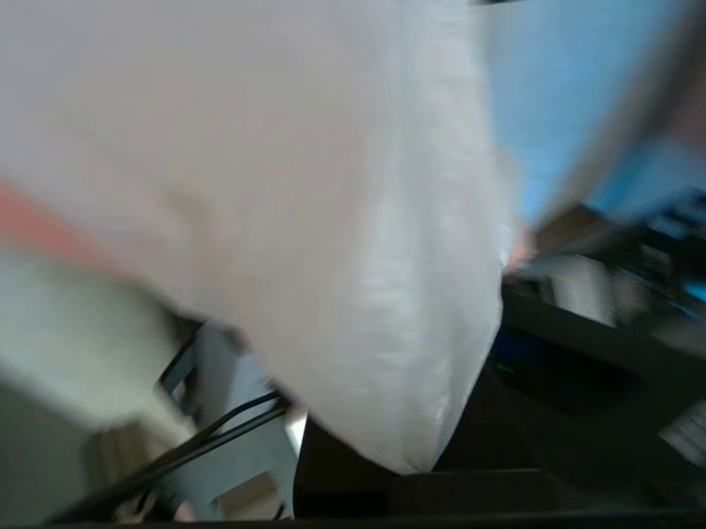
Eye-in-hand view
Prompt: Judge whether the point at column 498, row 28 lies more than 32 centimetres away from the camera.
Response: yes

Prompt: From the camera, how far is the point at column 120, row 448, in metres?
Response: It's roughly 1.003 metres from the lens.

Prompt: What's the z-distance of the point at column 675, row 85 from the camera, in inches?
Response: It's 44.2 inches away.

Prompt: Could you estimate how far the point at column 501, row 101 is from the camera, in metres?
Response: Estimated at 0.900 metres.

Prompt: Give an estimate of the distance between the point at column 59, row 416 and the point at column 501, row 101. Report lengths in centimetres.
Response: Approximately 102.4 centimetres.

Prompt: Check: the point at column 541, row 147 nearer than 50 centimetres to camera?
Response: no

